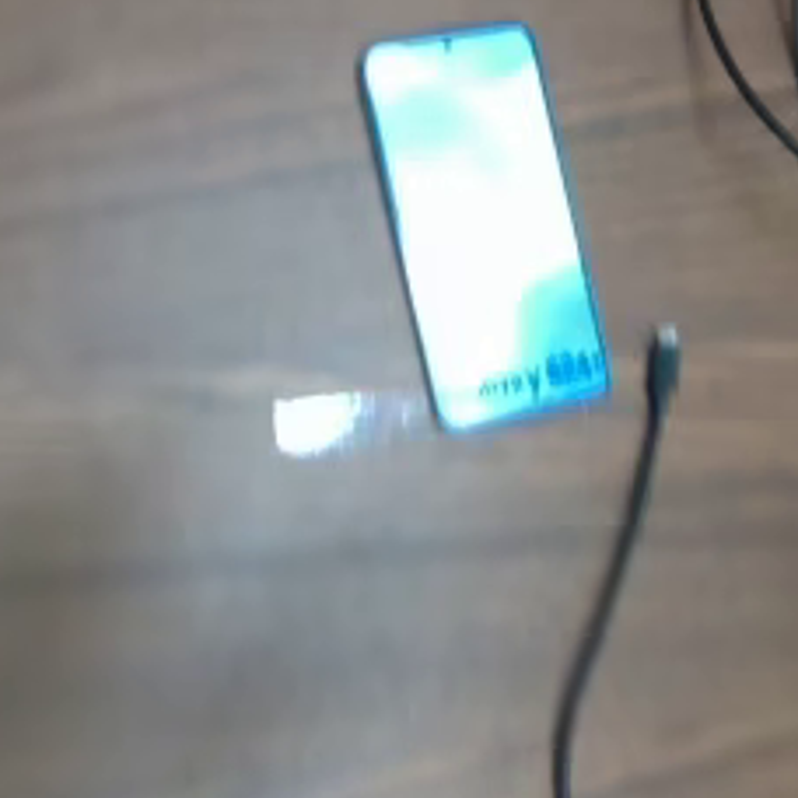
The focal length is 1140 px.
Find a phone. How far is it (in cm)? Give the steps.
Pixel: (498, 285)
Edges: (439, 32), (528, 413)
Span in pixels = √((528 − 439)² + (413 − 32)²) = 391 px
Actual span ≈ 16.1 cm
Distance = focal length × actual span / span in pixels = 1140 × 16.1 / 391 = 46.9 cm
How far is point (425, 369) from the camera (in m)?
0.468
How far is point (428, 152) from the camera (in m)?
0.462
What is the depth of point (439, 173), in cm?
46.3
